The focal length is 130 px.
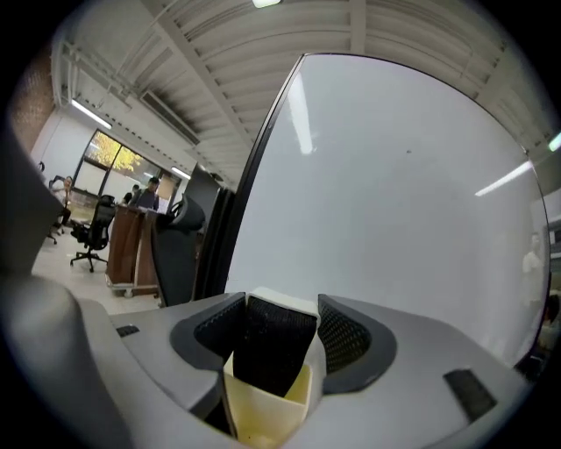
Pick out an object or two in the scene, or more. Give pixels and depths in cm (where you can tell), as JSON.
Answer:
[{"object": "black eraser", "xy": [267, 346], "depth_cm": 7.5}, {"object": "pale yellow box", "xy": [264, 415]}]

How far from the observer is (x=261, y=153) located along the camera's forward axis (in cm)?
17.2

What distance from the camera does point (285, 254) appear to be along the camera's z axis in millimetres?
134

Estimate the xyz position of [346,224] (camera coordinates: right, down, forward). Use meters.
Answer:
(0.066, 0.001, 0.126)

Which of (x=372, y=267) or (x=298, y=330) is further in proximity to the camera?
(x=372, y=267)

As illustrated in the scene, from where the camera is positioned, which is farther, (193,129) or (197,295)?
(193,129)

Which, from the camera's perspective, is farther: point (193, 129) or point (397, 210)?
point (193, 129)

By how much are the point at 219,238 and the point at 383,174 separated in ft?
0.683

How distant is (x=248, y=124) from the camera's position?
209.6cm

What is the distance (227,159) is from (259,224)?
12.032 feet

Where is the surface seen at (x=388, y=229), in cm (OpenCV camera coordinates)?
(10.9, 0.6, 11.3)

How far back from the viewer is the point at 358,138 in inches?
5.70

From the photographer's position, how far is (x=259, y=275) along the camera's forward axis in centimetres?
13.5

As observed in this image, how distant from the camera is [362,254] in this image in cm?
11.5

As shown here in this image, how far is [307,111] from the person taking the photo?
0.177 meters

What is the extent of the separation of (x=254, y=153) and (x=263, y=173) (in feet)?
0.127

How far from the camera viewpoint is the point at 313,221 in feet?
0.444

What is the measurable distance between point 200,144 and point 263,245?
364.2 cm
